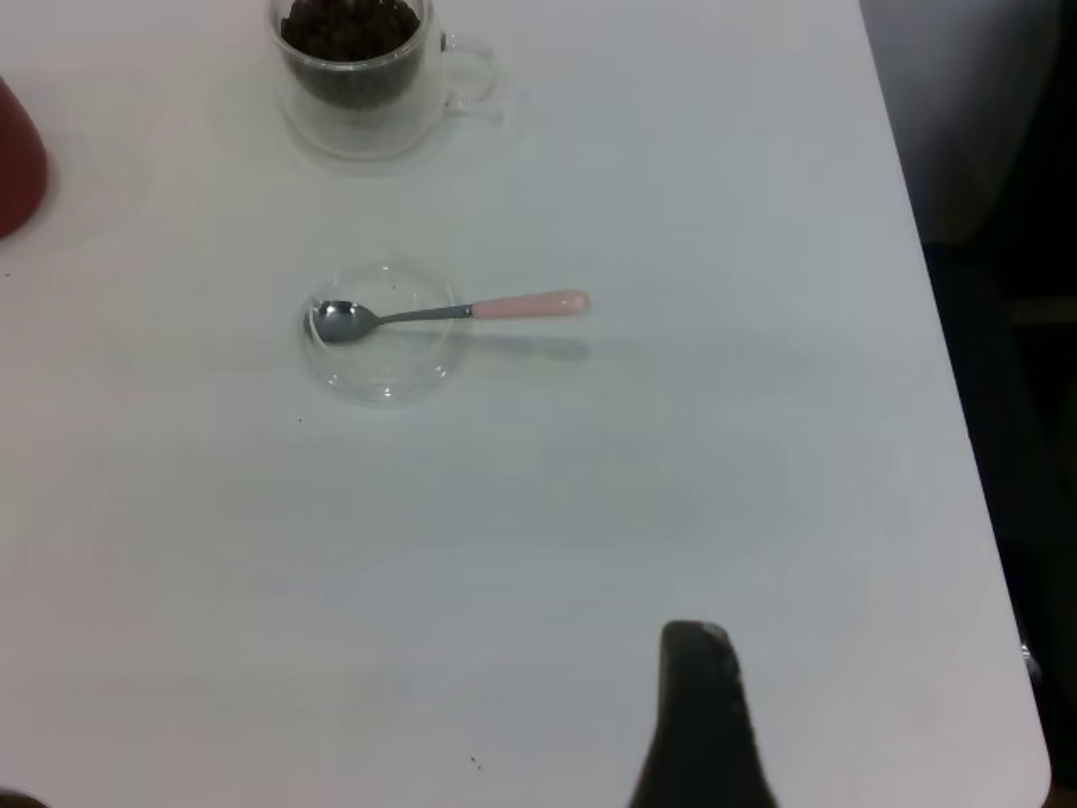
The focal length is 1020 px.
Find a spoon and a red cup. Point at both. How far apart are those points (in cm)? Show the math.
Spoon: pixel (342, 320), depth ~ 52.3 cm
Red cup: pixel (24, 167), depth ~ 54.4 cm
Gap in the image plane ~ 18.9 cm
Depth gap = 54.4 - 52.3 = 2.1 cm
Distance = sqrt(gap in the image plane**2 + depth gap**2) = sqrt(18.9**2 + 2.1**2) = 19.0 cm
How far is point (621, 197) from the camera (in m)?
0.579
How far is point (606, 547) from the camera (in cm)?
48.1
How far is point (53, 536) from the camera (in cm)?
47.2
